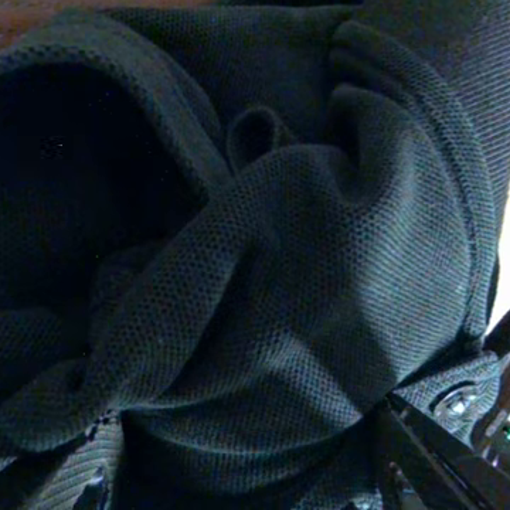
**Question:** camera image wise should i go up or down to be aiming at the black garment at pixel (279,250)
**Answer:** up

